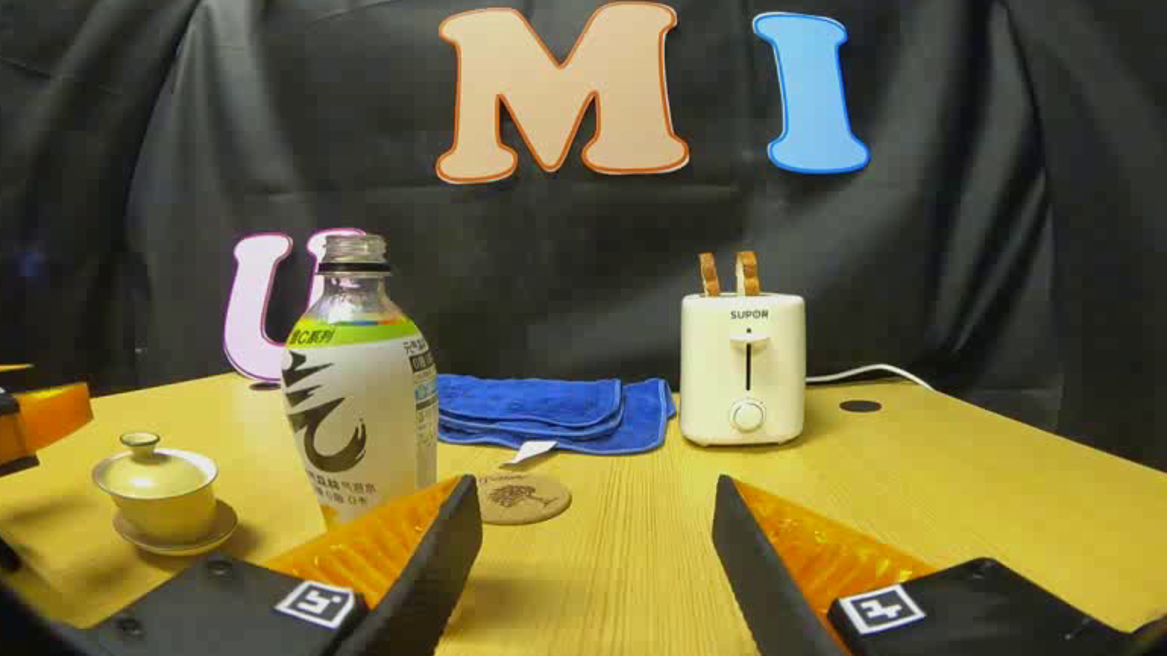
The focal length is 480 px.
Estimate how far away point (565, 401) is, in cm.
58.9
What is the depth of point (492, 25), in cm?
68.2
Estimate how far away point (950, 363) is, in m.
0.649
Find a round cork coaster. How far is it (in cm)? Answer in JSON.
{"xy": [522, 500], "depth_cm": 36.1}
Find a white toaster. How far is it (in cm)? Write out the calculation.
Pixel: (745, 365)
Endpoints: (680, 350), (806, 350)
Size in the image = 806 − 680 = 126 px
Real size ≈ 12.9 cm
Distance = focal length × real size / size in the image = 480 × 12.9 / 126 = 49.1 cm
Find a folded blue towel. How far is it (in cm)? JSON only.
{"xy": [550, 409], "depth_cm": 57.3}
